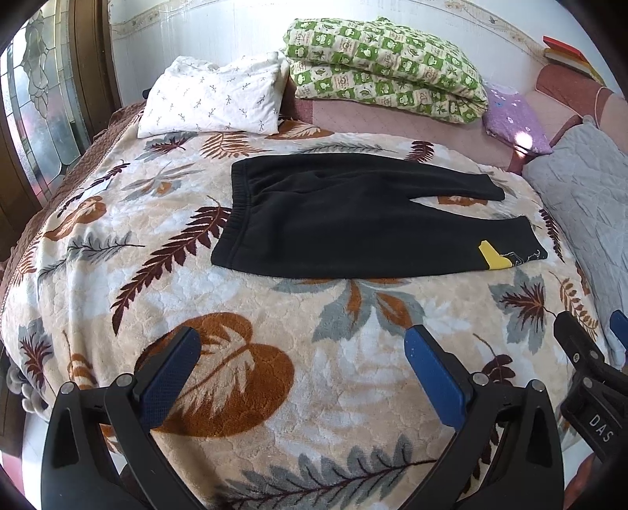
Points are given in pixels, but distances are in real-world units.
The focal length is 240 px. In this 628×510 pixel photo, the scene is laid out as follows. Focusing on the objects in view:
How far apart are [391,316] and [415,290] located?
0.050 meters

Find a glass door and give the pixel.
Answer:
(35,98)

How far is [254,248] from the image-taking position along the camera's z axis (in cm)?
25.1

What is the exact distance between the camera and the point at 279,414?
0.155 meters

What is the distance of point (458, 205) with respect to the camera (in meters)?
0.360

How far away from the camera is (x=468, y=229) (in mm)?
308

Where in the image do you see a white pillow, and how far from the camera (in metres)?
(216, 98), 0.449 metres

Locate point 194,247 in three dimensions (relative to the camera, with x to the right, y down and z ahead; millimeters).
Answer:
(-127, -11, 265)

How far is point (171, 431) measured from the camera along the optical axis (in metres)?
0.133

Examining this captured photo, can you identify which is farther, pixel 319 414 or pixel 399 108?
pixel 399 108

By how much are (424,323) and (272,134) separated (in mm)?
500

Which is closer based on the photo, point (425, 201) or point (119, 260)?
point (119, 260)

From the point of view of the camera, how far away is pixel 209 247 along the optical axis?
0.267 m

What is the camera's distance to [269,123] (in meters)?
0.485

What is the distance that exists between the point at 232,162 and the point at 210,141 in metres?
0.144

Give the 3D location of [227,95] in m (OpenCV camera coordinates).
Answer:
(-0.174, -0.376, 0.450)

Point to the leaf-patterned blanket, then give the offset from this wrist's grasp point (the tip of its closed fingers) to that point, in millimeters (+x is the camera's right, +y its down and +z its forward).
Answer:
(275, 326), offset (-24, 26, 77)

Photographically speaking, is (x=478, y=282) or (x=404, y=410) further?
(x=478, y=282)

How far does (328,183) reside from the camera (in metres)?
0.337

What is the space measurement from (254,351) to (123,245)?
233 millimetres
